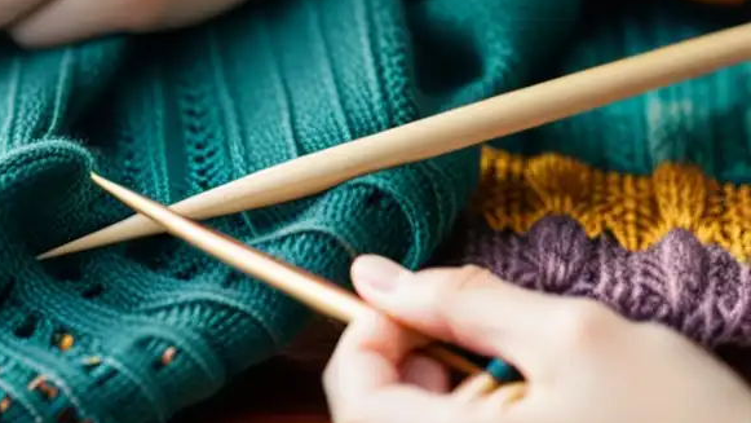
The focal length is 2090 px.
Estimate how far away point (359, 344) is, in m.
0.495
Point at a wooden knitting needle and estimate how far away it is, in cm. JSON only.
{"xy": [292, 281], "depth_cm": 50.5}
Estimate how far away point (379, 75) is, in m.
0.578
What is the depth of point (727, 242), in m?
0.555
